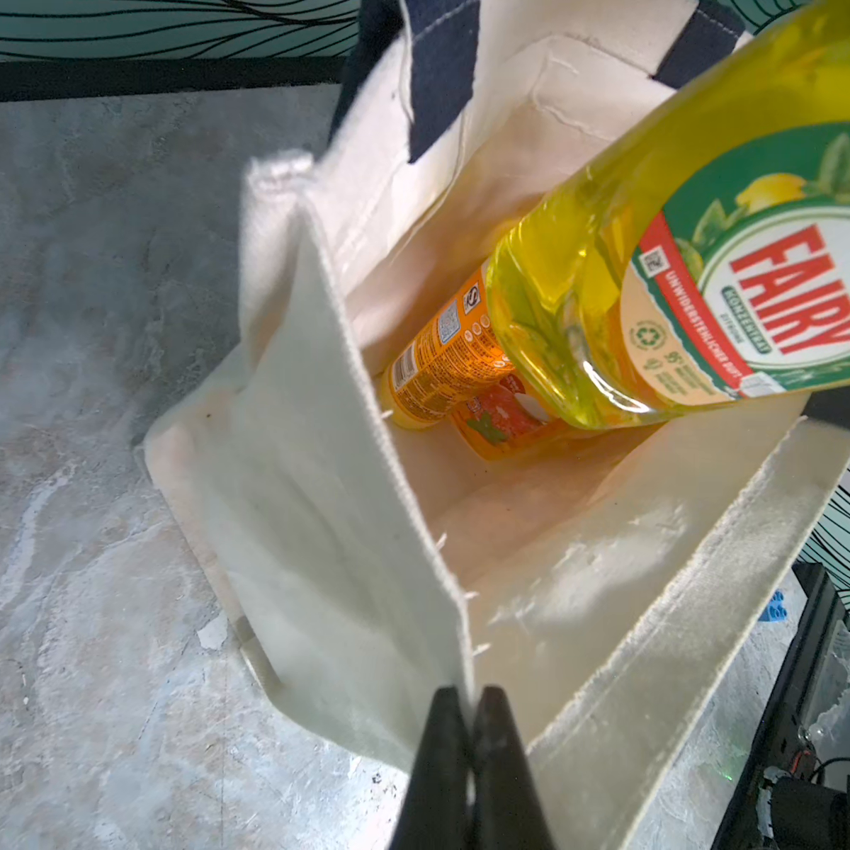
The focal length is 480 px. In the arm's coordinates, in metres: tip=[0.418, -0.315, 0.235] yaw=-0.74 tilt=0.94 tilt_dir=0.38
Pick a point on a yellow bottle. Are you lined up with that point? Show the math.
Yellow bottle: pixel (787, 244)
Where the gripper would land if lowered straight down: (430, 694)
Offset right in the image ~ 0.060 m
Offset up in the image ~ 0.094 m
Image right, in the arm's axes = (cos(yaw), sin(yaw)) = (cos(-0.74), sin(-0.74)) = (0.738, -0.674)
Image up, in the arm's axes = (-sin(yaw), cos(yaw)) = (0.674, 0.738)
Move = offset right * image right + offset up * image up = 0.060 * (0.738, -0.674) + 0.094 * (0.674, 0.738) = (0.108, 0.029) m
Target = tip + move = (0.418, -0.315) + (0.108, 0.029) = (0.526, -0.286) m
Distance to move = sqrt(0.108**2 + 0.029**2) = 0.112 m
Lined up (within 0.02 m)? 0.112 >= 0.02, so no
